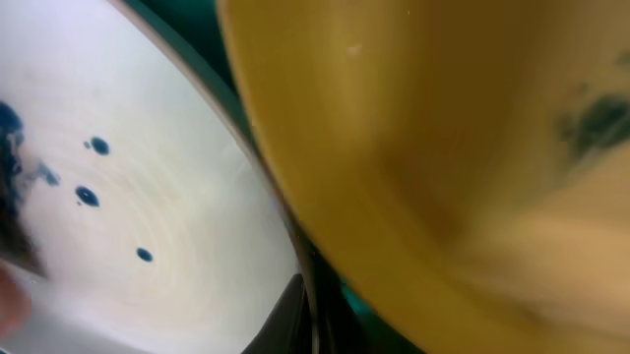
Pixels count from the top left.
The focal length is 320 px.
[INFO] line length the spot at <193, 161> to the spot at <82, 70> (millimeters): 40
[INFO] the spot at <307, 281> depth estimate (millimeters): 87
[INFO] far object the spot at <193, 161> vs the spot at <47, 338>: spot at <47, 338>
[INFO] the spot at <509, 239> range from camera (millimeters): 75
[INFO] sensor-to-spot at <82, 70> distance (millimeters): 89
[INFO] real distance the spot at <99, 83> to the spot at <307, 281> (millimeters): 81
